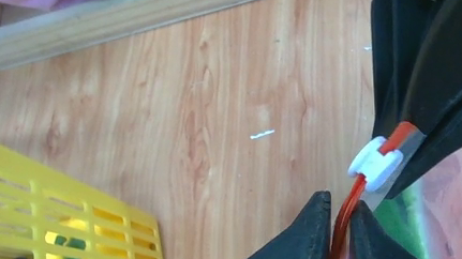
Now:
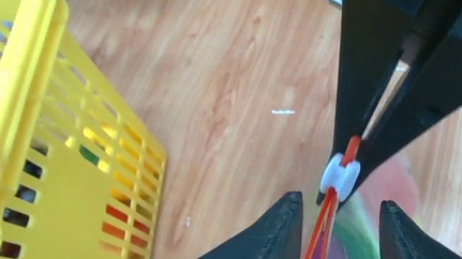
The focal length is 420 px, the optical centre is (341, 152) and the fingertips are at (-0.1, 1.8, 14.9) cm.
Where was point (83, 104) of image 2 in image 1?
[34, 209]
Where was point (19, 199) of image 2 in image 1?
out of view
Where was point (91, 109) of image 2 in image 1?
[47, 211]
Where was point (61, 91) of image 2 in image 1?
[0, 206]
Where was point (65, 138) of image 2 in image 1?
[27, 256]
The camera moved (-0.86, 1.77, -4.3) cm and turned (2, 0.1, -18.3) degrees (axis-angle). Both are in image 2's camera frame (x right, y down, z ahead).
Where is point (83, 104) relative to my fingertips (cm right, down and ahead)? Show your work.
In image 1: (34, 209)
Lens distortion: small
With the camera's turn undone = (34, 209) rotated by (-2, -0.1, 18.3) degrees = (28, 124)
Parallax in x = 28 - 83 = -55 px
Pixels from centre = 28 - 341 = -313 px
Depth = (focal length * move right - pixels from centre * move ahead) / parallax = (420 * (-0.86) - (-313) * (-4.3)) / (-55) = (-361.2 - 1345.9) / (-55) = -1707.1 / (-55) = 31.0 cm
Right of the camera ~ -19.3 cm
Down from the camera ~ -3.6 cm
Offset = (right, down, depth) - fingertips = (-19.3, -3.6, 31.0) - (-0.1, 1.8, 14.9) = (-19.2, -5.4, 16.1) cm
Would the fingertips close on that exact spot? no
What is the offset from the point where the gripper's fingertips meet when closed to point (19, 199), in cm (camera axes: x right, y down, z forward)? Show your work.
In image 1: out of view, so can't triangulate
Depth by eye ~ 24.4 cm
Right of the camera ~ -19.0 cm
Down from the camera ~ 2.8 cm
Offset = (right, down, depth) - fingertips = (-19.0, 2.8, 24.4) - (-0.1, 1.8, 14.9) = (-18.9, 1.0, 9.5) cm
Would the fingertips close on that exact spot? no
